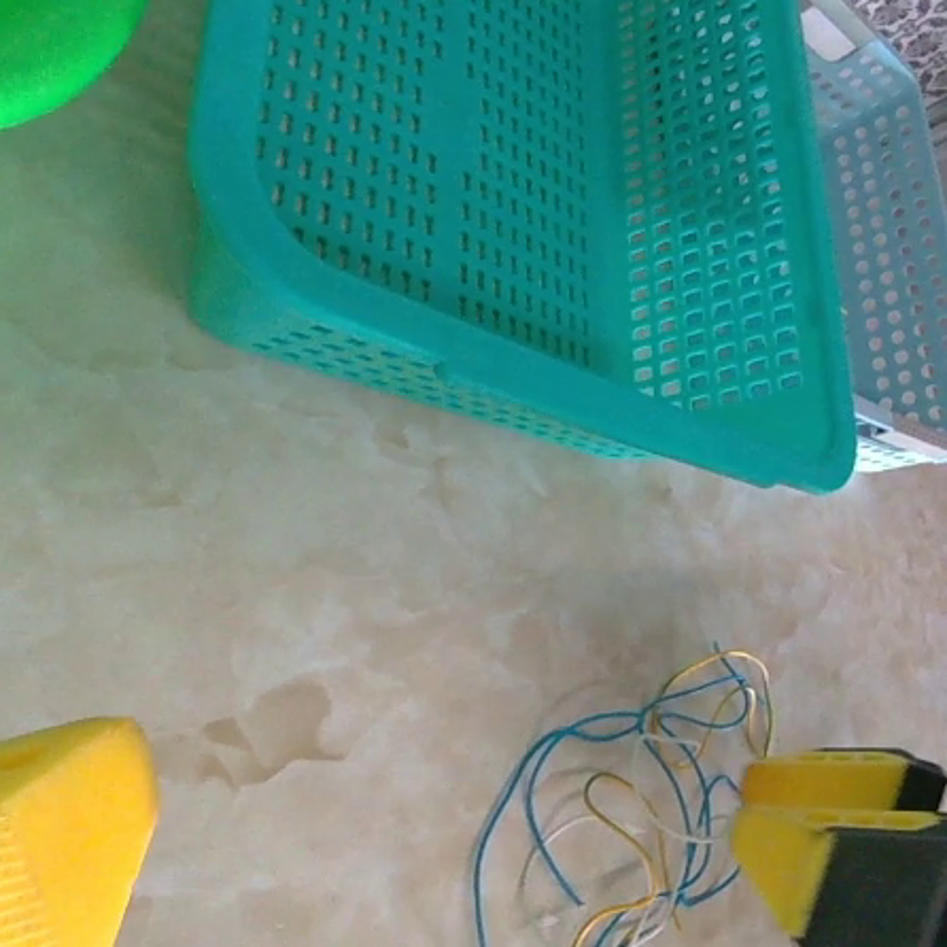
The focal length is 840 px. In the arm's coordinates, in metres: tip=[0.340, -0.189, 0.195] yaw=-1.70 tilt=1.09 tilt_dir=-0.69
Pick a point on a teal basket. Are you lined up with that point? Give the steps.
Teal basket: pixel (508, 179)
Spot straight below the gripper: (64, 784)
Gap right in the picture ≈ 0.123 m
Gap up in the picture ≈ 0.261 m
Picture right, in the arm's axes = (cos(yaw), sin(yaw)) = (cos(-1.70), sin(-1.70)) = (-0.129, -0.992)
Picture up, in the arm's axes = (-sin(yaw), cos(yaw)) = (0.992, -0.129)
Move = gap right × picture right + gap up × picture up = 0.123 × (-0.129, -0.992) + 0.261 × (0.992, -0.129) = (0.243, -0.156) m
New position = tip + move = (0.340, -0.189) + (0.243, -0.156) = (0.583, -0.345) m
Distance to move = √(0.243² + (-0.156)²) = 0.289 m
Lined up (within 0.02 m)? 0.289 ≥ 0.02, so no
